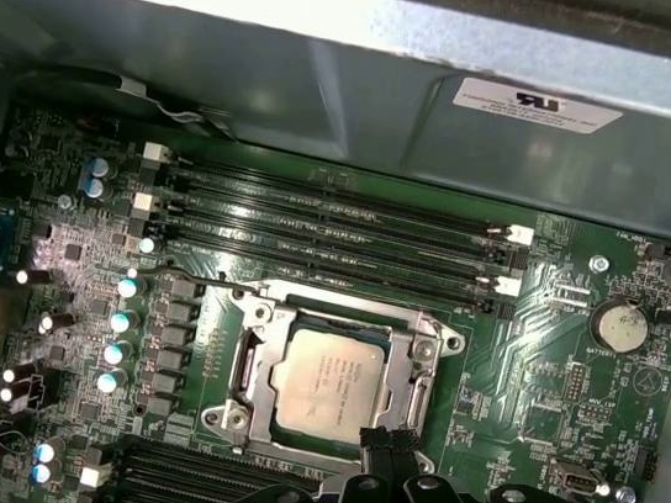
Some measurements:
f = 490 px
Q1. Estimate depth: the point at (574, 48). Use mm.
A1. 57

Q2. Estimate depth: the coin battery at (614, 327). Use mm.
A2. 194

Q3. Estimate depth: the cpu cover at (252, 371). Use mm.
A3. 204

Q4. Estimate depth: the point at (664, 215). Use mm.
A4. 161

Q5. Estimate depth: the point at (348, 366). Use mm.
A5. 200

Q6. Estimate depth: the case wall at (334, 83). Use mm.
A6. 113

